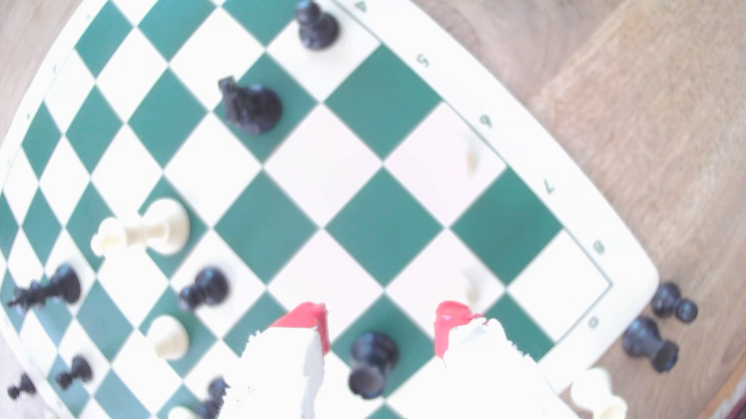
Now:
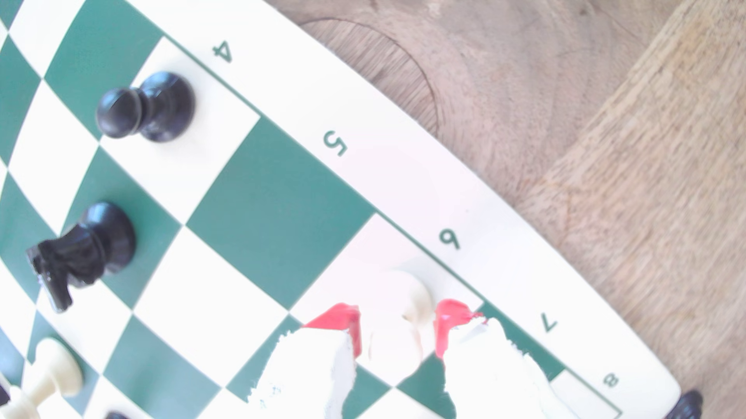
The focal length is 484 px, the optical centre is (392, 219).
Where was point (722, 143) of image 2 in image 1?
[661, 86]
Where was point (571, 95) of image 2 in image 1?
[555, 48]
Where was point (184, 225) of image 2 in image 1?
[322, 102]
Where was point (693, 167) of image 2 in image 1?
[639, 98]
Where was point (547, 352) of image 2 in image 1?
[548, 210]
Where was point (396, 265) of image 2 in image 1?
[453, 134]
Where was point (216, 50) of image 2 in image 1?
[357, 5]
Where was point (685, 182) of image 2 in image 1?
[634, 107]
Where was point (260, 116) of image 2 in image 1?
[380, 43]
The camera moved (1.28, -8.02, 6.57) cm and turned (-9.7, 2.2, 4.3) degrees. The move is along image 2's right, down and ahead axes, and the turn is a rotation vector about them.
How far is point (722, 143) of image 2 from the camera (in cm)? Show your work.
Same point in image 1: (661, 86)
Lens distortion: too large to triangulate
Depth by eye ≈ 11.2 cm
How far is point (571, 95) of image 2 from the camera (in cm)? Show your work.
Same point in image 1: (555, 48)
Lens distortion: too large to triangulate
Depth by eye ≈ 11.0 cm
